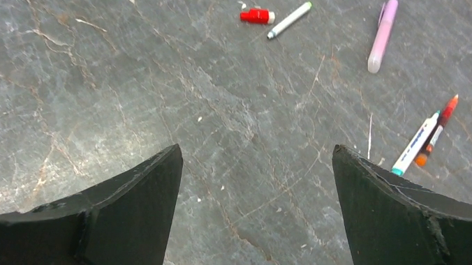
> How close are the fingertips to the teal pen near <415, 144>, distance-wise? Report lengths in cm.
Around 25.8 cm
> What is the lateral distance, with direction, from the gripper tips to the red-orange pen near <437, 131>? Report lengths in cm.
20.9 cm right
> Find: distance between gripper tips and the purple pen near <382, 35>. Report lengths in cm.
Around 29.8 cm
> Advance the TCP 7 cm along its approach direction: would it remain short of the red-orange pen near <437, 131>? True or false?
True
